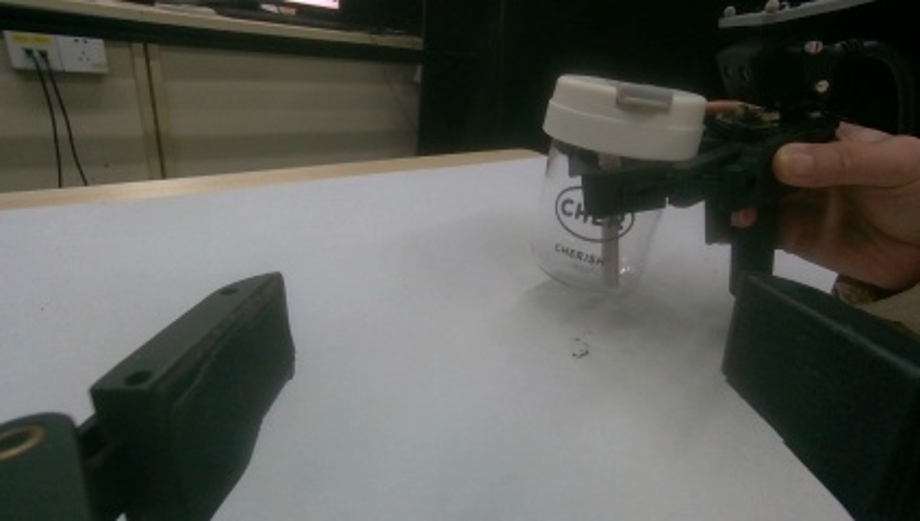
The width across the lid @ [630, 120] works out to 3 centimetres.
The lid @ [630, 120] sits 23 centimetres from the camera.
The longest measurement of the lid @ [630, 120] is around 8 centimetres.
